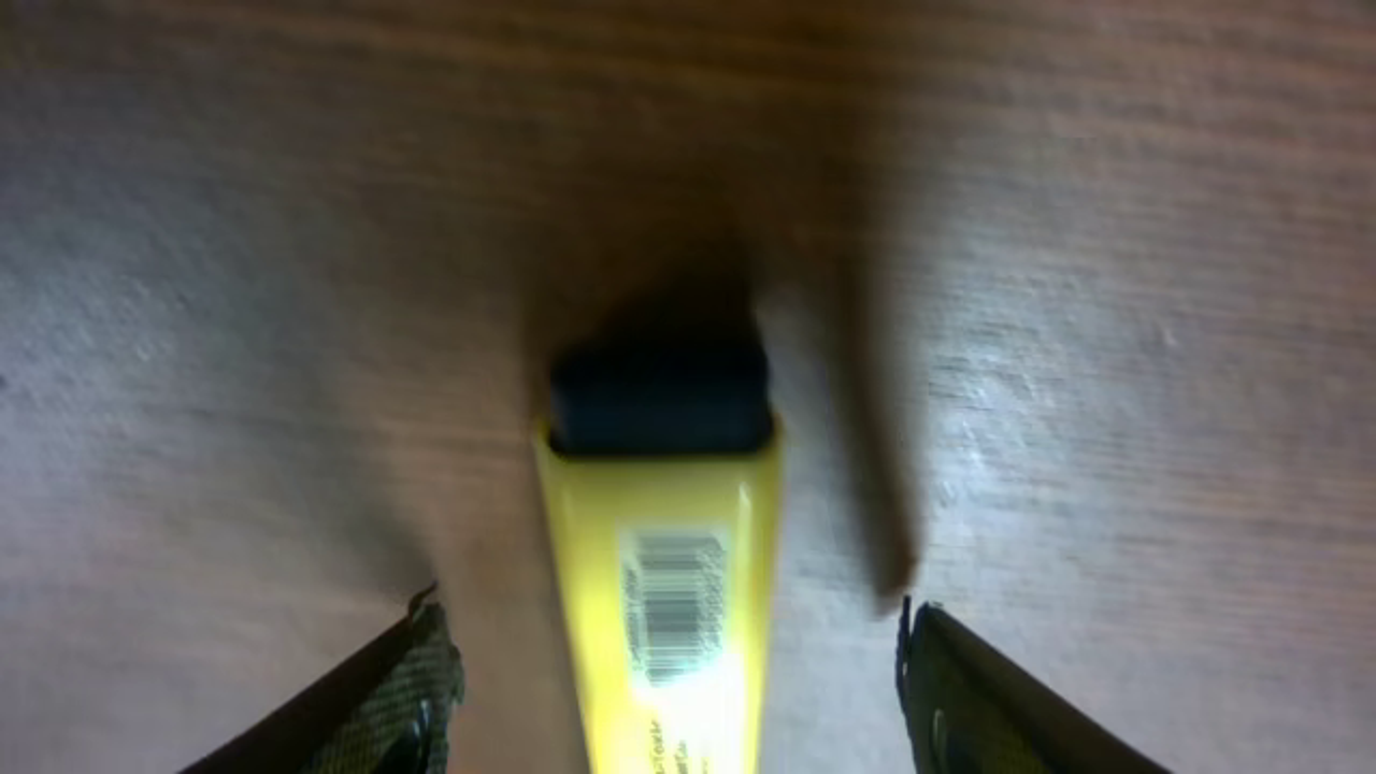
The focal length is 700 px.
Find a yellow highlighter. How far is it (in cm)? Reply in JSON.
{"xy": [656, 439], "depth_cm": 7.1}
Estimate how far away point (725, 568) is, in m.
0.08
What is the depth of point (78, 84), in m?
0.06
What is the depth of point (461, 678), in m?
0.11
